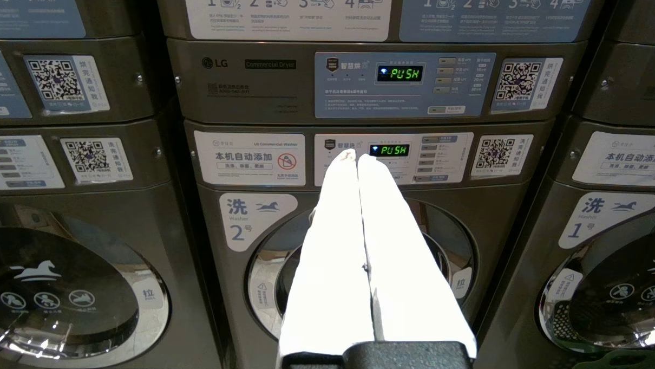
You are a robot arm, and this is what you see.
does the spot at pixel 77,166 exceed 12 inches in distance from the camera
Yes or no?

Yes

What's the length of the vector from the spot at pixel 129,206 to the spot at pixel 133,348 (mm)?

Straight line: 446 millimetres.

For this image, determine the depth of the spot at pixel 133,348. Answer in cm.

About 88.7 centimetres from the camera.

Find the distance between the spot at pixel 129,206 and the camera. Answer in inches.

Somewhere near 26.6 inches.

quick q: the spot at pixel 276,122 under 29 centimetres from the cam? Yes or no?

No

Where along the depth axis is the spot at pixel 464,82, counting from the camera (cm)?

Looks like 56.6 centimetres.

